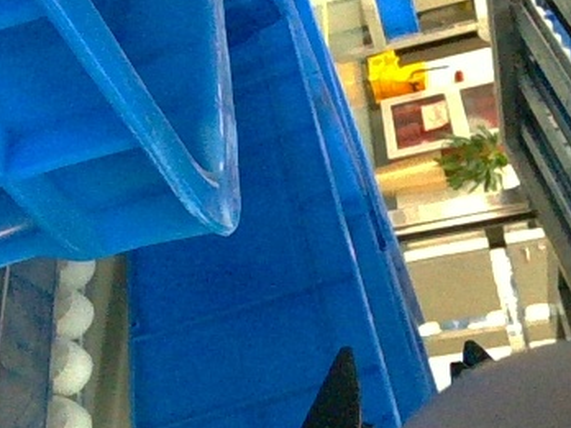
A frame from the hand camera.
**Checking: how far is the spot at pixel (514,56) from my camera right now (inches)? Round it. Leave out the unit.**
45

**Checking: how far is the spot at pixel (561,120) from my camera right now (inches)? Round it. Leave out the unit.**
41

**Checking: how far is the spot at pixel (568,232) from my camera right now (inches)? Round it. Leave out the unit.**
45

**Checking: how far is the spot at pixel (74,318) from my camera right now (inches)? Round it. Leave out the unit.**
15

